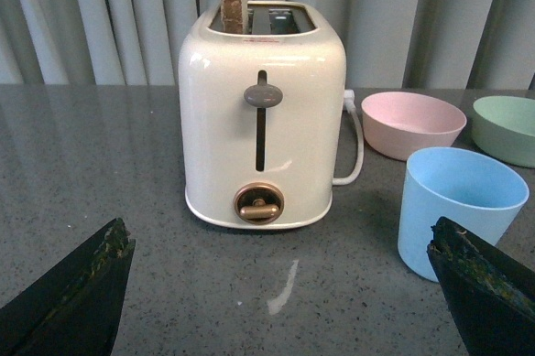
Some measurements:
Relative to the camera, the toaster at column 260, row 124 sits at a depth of 25.0 cm.
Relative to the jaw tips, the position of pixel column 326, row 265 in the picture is lower.
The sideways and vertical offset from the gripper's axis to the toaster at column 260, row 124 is 0.4 cm to the right and 4.3 cm down.
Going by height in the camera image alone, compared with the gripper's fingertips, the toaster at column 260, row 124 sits higher.
